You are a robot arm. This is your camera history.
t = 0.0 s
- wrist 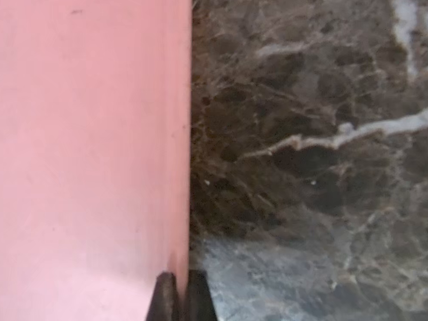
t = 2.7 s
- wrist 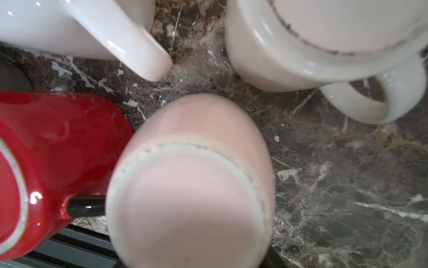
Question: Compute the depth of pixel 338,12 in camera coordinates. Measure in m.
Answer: 0.061 m

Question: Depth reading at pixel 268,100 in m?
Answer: 0.148 m

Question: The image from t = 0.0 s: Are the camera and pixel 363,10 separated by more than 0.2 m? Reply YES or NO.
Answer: NO

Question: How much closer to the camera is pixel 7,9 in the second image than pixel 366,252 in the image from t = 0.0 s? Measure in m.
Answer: 0.057 m

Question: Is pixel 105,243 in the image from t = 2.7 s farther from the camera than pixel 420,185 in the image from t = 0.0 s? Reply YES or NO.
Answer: YES

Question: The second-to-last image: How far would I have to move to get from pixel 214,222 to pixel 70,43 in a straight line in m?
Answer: 0.083 m

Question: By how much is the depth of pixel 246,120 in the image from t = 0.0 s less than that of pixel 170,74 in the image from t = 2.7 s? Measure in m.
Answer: 0.037 m

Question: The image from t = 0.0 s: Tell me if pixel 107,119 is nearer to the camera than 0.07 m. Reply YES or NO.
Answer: NO

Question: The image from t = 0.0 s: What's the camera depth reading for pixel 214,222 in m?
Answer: 0.117 m

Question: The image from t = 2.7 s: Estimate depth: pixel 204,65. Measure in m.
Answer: 0.145 m

